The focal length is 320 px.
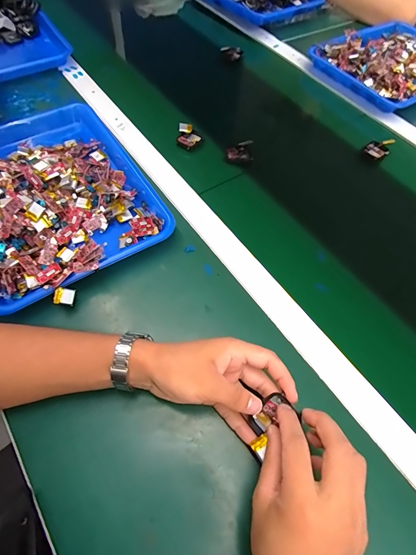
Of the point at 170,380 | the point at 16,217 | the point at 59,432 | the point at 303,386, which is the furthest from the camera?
the point at 16,217

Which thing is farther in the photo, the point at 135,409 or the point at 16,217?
the point at 16,217

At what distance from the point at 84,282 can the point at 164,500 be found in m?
0.25

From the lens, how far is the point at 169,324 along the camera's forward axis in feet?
1.28

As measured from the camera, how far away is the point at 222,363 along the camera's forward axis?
29.7 cm

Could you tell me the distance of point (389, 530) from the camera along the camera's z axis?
0.29 m

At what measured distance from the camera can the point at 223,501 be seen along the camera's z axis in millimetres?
297

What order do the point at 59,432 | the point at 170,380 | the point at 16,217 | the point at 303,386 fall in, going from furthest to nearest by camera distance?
the point at 16,217
the point at 303,386
the point at 59,432
the point at 170,380

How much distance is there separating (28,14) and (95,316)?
0.71m

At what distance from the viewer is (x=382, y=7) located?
2.506ft

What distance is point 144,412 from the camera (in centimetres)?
33.0

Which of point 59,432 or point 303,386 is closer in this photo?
point 59,432

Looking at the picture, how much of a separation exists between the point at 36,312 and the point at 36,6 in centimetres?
70.5

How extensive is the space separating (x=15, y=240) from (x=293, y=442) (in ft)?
1.24

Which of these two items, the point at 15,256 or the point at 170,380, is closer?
the point at 170,380

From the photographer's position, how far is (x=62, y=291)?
0.37m

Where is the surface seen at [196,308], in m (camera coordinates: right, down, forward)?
(-0.014, 0.039, 0.398)

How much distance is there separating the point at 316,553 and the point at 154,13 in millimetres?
1330

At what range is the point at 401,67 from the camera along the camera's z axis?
24.60 inches

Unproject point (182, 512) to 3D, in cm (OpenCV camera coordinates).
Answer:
(-2.4, 21.8, 29.6)

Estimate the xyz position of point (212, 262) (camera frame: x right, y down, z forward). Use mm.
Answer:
(6, -20, 427)

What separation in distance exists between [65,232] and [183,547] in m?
0.36

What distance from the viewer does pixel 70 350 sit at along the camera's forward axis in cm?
30.3
